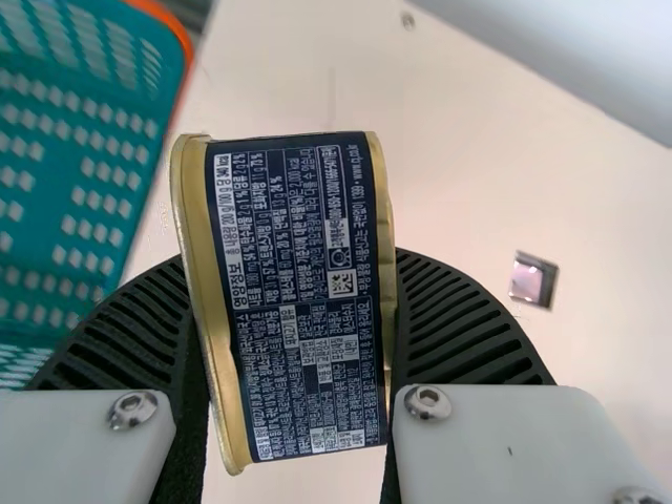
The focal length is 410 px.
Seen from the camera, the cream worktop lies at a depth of forty-one centimetres.
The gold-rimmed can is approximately five centimetres in width.
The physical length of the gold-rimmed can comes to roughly eight centimetres.
